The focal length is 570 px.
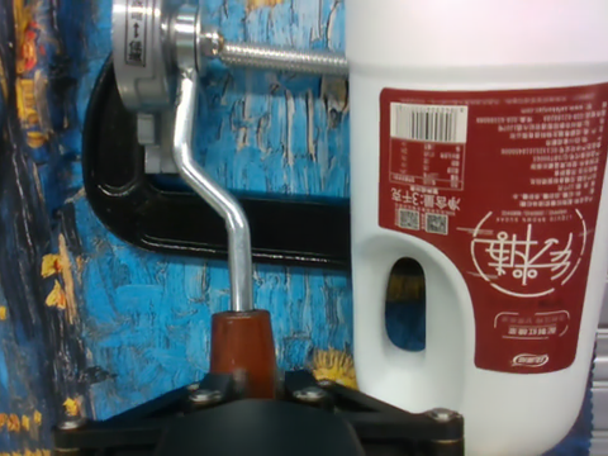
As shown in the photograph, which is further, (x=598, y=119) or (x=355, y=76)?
(x=355, y=76)

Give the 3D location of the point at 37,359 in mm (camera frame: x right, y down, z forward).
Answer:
(-184, 91, 388)

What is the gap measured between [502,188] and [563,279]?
0.172 feet

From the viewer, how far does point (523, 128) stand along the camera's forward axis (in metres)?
0.23

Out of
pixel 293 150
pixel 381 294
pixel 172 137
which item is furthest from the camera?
pixel 293 150

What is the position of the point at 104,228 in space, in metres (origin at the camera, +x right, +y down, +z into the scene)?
(-0.130, 0.000, 0.365)

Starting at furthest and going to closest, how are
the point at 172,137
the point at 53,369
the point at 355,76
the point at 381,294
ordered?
the point at 53,369 > the point at 381,294 > the point at 172,137 > the point at 355,76

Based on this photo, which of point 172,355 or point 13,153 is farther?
point 172,355

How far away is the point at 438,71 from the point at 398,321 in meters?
0.20

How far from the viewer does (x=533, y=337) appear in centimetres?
27.3

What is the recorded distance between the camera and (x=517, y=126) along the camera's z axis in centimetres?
23.2

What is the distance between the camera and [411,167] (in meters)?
0.26

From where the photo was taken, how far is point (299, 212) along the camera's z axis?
356mm

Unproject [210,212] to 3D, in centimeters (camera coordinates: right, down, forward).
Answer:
(-5.8, -1.0, 35.3)

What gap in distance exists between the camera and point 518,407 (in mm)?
293

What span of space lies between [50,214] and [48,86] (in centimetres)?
8.1

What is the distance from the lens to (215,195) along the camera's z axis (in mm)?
282

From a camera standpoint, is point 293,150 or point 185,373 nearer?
point 293,150

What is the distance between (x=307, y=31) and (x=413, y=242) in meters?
0.15

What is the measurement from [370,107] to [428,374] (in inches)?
6.50

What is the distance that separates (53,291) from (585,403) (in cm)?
37.2

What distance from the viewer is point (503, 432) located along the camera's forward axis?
305mm

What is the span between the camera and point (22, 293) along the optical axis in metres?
0.37
